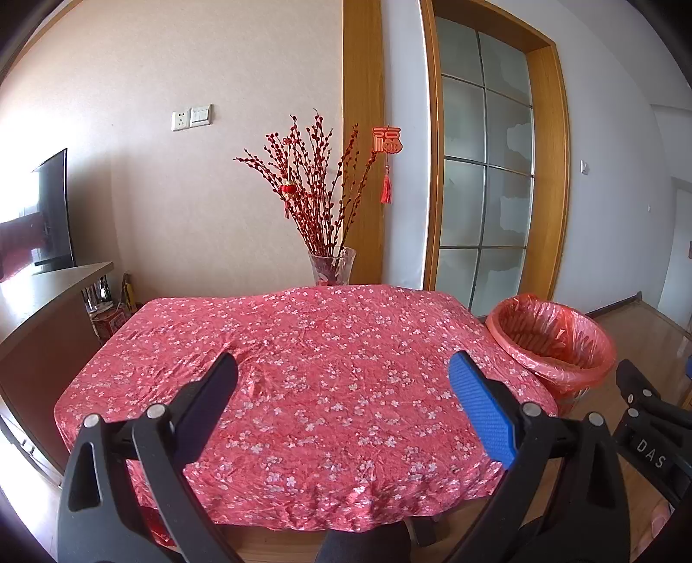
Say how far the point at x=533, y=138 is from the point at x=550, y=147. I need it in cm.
Roughly 17.0 centimetres.
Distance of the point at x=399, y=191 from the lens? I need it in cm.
Looks like 100.9 centimetres.
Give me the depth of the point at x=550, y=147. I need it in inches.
Roughly 44.9 inches.
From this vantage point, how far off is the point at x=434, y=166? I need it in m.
About 0.975 metres.
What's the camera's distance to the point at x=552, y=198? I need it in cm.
Maybe 123.2 centimetres.
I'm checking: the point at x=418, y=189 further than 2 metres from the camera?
No
